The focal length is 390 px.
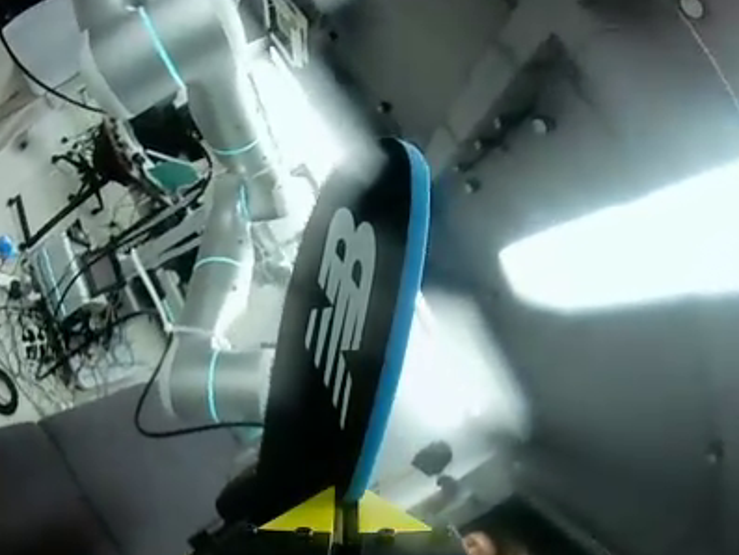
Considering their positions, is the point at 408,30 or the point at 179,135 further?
the point at 408,30

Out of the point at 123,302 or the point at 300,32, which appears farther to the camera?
the point at 300,32

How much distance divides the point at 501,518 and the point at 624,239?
433.7 centimetres

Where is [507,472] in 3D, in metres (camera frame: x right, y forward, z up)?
(1.881, 4.550, -2.514)

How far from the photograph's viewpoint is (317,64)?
481.6cm

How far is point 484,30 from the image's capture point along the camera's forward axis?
2.405m

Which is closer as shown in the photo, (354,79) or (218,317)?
(218,317)

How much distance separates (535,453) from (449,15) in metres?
5.190

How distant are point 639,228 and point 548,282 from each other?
3.295ft

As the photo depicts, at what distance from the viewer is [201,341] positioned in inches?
18.99

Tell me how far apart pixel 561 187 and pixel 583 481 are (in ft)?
10.906

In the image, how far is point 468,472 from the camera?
4.466 meters

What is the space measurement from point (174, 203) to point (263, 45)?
4142 mm

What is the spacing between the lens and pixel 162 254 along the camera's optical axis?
1946 mm

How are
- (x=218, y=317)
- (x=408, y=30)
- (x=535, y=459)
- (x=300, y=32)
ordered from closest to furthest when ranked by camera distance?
(x=218, y=317) → (x=408, y=30) → (x=300, y=32) → (x=535, y=459)

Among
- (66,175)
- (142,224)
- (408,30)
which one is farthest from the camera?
(408,30)

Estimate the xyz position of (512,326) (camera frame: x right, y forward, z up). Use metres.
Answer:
(1.741, 4.538, -0.553)

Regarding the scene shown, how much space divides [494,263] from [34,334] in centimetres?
424.8

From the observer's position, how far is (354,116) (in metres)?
4.764

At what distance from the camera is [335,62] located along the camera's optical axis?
4845mm

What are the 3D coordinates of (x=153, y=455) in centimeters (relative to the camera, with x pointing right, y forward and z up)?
(-49.2, 72.7, -38.5)

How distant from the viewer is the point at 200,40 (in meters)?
0.329

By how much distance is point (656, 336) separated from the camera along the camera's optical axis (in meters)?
2.251
